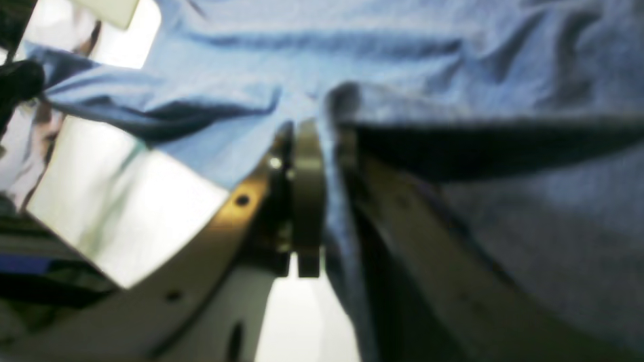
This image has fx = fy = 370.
For the log: distance between point (251, 74) and the cloth seen at (495, 59)?
217 mm
I'd like the distance from the camera to point (553, 212).
175 mm
Is the cloth seen at (495, 59) more in the foreground than point (626, 257)? Yes or no?
no
